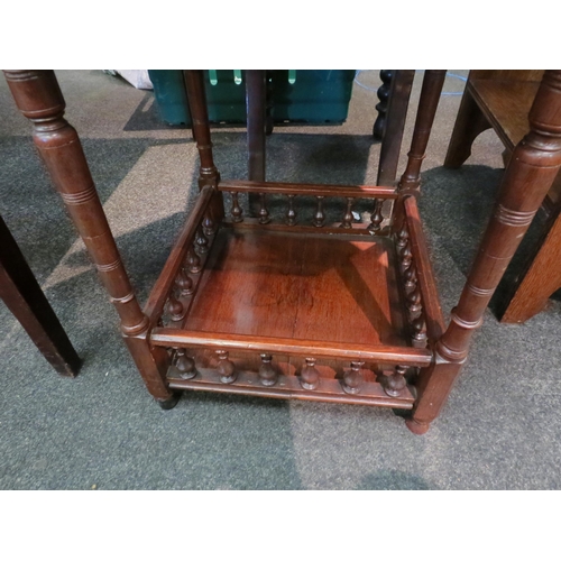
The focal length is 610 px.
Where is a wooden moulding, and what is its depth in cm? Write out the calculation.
Location: (290, 346)
Opposite edges: (150, 334), (431, 359)
Apparent size = sqrt((431 - 150)^2 + (359 - 334)^2) = 282 px
Physical size ≈ 35.8 cm
Depth = focal length * physical size / apparent size = 610 * 35.8 / 282 = 77.4 cm
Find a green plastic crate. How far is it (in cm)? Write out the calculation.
Location: (283, 88)
Opposite edges: (155, 94), (350, 94)
Apparent size = 350 - 155 = 195 px
Physical size ≈ 53.8 cm
Depth = focal length * physical size / apparent size = 610 * 53.8 / 195 = 168.3 cm
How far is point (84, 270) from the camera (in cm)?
113.9
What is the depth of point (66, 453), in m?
0.849
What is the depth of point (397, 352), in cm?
76.9
